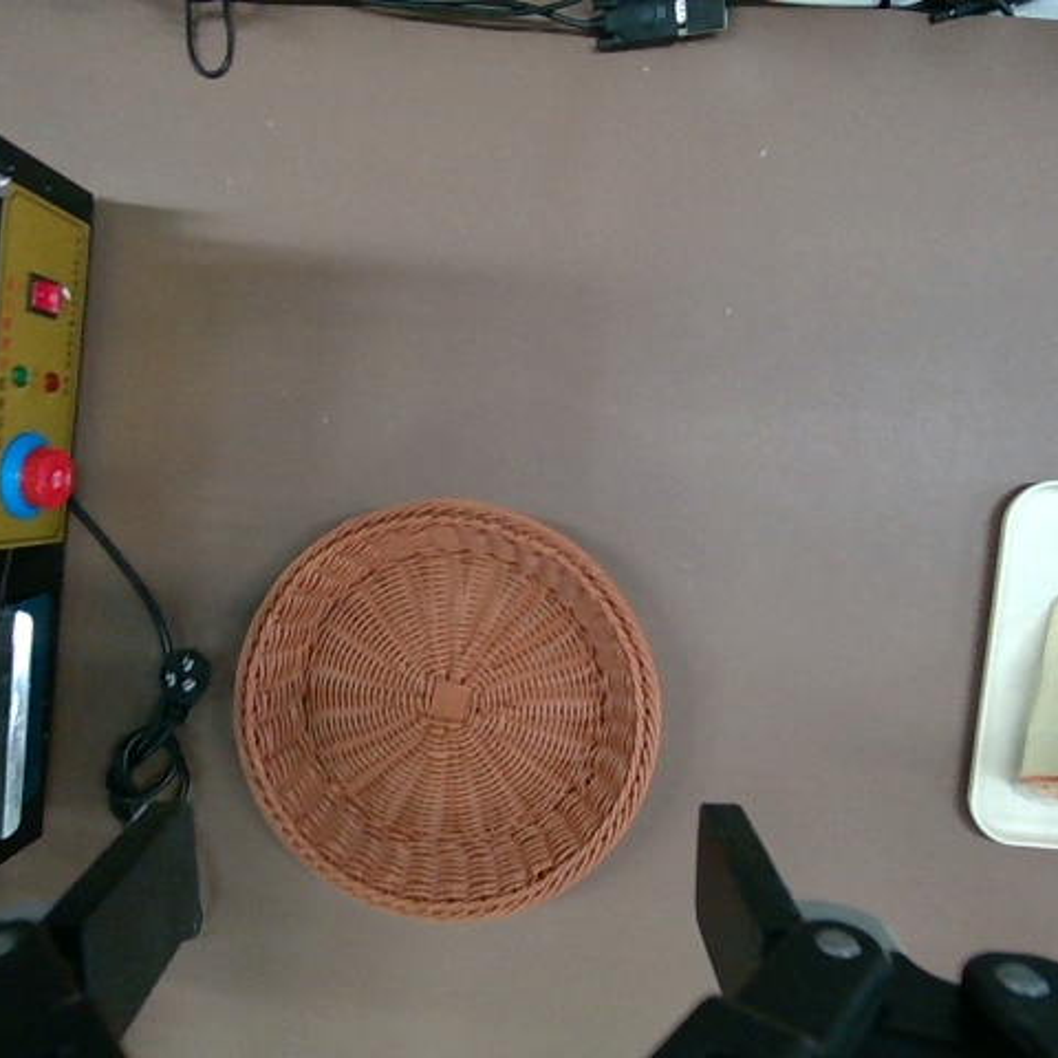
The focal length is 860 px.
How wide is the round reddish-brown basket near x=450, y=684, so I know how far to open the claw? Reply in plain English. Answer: From the image, the width of the round reddish-brown basket near x=450, y=684 is estimated at 28.8 centimeters.
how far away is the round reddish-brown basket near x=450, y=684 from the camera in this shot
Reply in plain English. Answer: The round reddish-brown basket near x=450, y=684 is at a depth of 62.0 centimeters.
